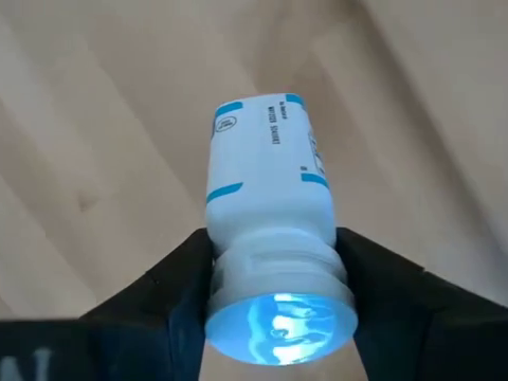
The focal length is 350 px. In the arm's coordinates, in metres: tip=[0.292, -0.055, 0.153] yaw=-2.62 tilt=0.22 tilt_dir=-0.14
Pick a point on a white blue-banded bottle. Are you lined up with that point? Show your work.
White blue-banded bottle: pixel (268, 168)
Spot straight below the gripper: (271, 248)
Gap right in the picture ~ -0.001 m
Gap up in the picture ~ 0.026 m
Picture right, in the arm's axes = (cos(yaw), sin(yaw)) = (cos(-2.62), sin(-2.62)) = (-0.867, -0.498)
Picture up, in the arm's axes = (-sin(yaw), cos(yaw)) = (0.498, -0.867)
Move = gap right * picture right + gap up * picture up = -0.001 * (-0.867, -0.498) + 0.026 * (0.498, -0.867) = (0.014, -0.022) m
New position = tip + move = (0.292, -0.055) + (0.014, -0.022) = (0.306, -0.077) m
Distance to move = sqrt(0.014**2 + (-0.022)**2) = 0.026 m
Lined up (within 0.02 m)? 0.026 >= 0.02, so no
